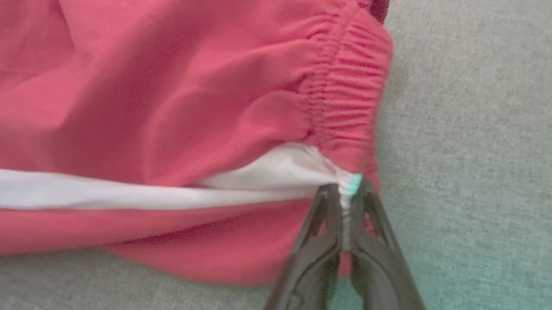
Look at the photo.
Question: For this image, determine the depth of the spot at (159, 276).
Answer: approx. 12.8 centimeters

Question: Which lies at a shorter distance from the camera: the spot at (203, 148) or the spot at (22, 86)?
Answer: the spot at (203, 148)

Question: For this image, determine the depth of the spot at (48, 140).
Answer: approx. 13.8 centimeters

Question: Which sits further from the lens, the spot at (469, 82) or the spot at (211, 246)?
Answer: the spot at (469, 82)

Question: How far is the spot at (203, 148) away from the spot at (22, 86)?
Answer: approx. 10.5 centimeters

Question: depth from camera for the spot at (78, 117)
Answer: approx. 13.6 centimeters

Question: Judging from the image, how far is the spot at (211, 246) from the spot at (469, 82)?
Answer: approx. 13.0 centimeters

